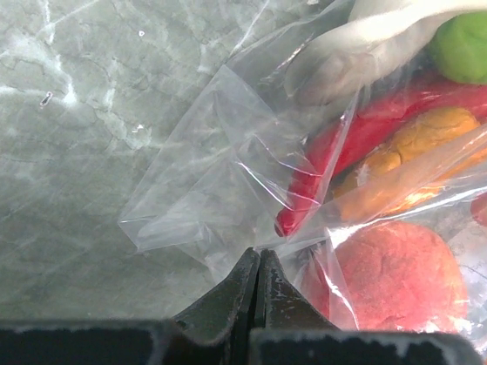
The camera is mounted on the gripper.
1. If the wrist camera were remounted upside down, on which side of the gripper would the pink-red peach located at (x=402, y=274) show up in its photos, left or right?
left
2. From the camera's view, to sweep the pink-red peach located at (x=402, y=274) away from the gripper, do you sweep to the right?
yes
